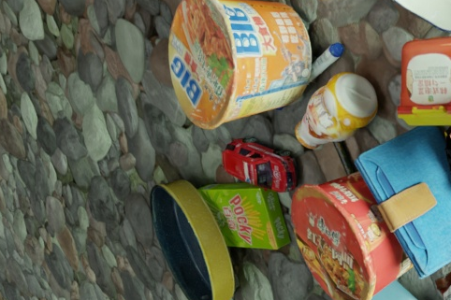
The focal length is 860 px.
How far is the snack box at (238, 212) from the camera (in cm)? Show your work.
Edges: (198, 189), (290, 241)
Real span ~ 14.3 cm
Span in pixels = sqrt((290 - 198)**2 + (241 - 189)**2) = 106 px
Distance = focal length * real span / span in pixels = 860 * 14.3 / 106 = 116.0 cm
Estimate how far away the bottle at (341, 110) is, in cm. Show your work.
Edges: (298, 141), (370, 83)
Real span ~ 10.1 cm
Span in pixels = sqrt((370 - 298)**2 + (141 - 83)**2) = 92 px
Distance = focal length * real span / span in pixels = 860 * 10.1 / 92 = 94.4 cm
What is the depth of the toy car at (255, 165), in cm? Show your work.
Edges: (222, 153), (296, 175)
Real span ~ 9.8 cm
Span in pixels = sqrt((296 - 222)**2 + (175 - 153)**2) = 77 px
Distance = focal length * real span / span in pixels = 860 * 9.8 / 77 = 109.5 cm
